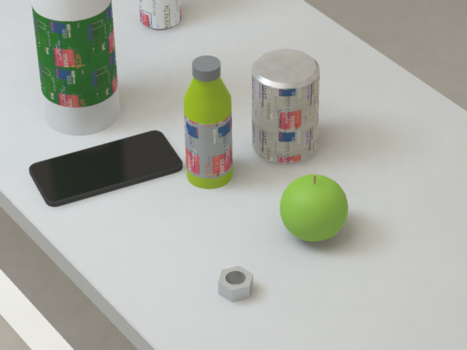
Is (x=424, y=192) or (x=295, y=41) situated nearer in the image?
(x=424, y=192)

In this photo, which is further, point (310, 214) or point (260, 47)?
point (260, 47)

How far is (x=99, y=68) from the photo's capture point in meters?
1.648

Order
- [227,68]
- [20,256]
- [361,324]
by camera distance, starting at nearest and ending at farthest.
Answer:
[361,324] → [227,68] → [20,256]

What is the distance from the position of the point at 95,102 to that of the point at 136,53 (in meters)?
0.171

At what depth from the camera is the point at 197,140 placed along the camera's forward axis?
62.04 inches

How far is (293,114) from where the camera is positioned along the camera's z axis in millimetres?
1600

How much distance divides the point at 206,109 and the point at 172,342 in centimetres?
26.1

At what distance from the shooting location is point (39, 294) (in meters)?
2.380

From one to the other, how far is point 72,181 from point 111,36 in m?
0.169

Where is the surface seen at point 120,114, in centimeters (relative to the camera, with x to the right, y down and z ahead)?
(-13.2, -7.0, 172.4)

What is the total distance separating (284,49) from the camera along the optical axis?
5.343ft

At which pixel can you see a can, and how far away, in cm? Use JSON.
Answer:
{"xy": [284, 106], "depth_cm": 159.3}

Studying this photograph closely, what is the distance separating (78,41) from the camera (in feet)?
5.295

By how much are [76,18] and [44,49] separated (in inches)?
2.44

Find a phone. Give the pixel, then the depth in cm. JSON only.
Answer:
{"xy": [104, 168], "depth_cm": 163.3}

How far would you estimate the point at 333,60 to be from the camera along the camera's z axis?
1807 millimetres

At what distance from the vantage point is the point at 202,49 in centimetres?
183.0

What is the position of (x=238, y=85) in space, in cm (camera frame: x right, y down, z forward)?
(0.7, -10.7, 176.7)
